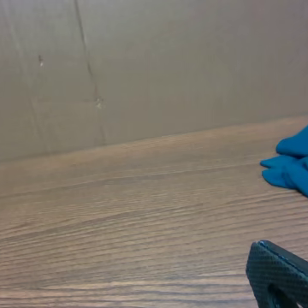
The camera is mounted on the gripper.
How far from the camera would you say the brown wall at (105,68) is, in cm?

57.0 centimeters

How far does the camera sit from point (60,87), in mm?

580 millimeters

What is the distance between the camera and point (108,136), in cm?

63.3 centimeters

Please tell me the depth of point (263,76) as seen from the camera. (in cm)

59.7 centimeters

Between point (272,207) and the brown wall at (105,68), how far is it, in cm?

40.2 centimeters

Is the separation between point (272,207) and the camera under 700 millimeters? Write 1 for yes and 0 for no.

1

